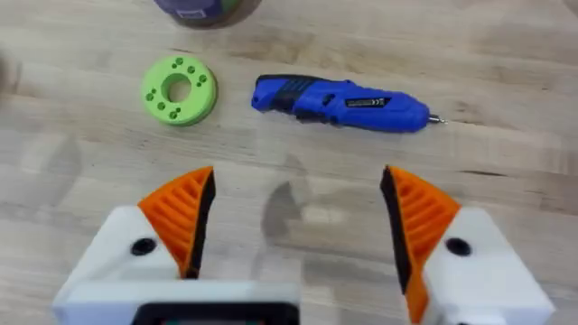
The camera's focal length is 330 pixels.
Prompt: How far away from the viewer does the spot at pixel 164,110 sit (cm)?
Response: 40

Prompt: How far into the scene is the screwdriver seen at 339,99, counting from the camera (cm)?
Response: 35

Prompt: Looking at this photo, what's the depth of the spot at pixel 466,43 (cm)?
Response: 42

